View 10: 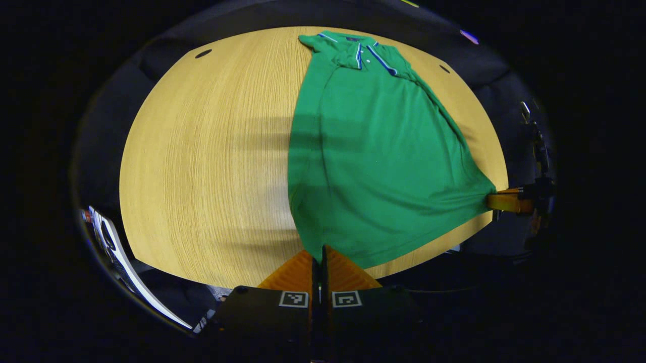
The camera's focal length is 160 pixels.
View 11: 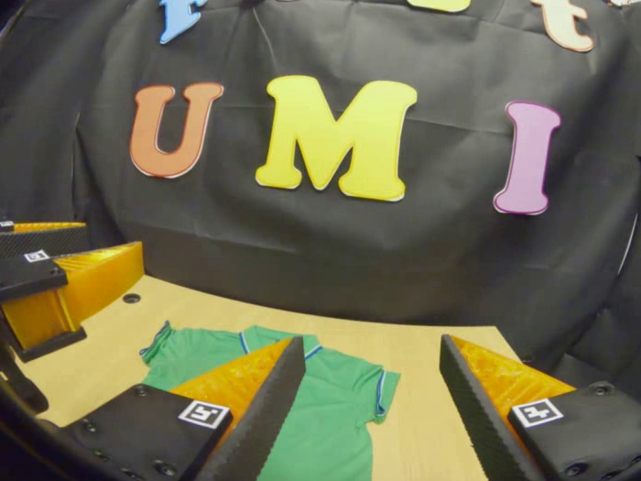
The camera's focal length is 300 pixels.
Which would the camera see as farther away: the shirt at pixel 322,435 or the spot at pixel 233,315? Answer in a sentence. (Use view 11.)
As for the shirt at pixel 322,435 and the spot at pixel 233,315, the farther away is the spot at pixel 233,315.
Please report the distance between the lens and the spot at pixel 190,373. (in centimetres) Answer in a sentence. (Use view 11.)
The spot at pixel 190,373 has a depth from the camera of 46.7 cm.
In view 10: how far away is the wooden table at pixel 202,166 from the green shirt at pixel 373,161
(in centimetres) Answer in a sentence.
The distance from the green shirt at pixel 373,161 to the wooden table at pixel 202,166 is 24.2 cm.
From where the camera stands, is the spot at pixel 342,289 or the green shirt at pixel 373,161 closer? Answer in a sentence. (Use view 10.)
For the spot at pixel 342,289 versus the green shirt at pixel 373,161, closer to the camera is the spot at pixel 342,289.
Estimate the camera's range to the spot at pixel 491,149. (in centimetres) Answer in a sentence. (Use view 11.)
As far as I can tell, the spot at pixel 491,149 is 56.9 cm from the camera.
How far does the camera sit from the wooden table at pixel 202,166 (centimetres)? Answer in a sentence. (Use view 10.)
Seen from the camera, the wooden table at pixel 202,166 lies at a depth of 17.9 cm.
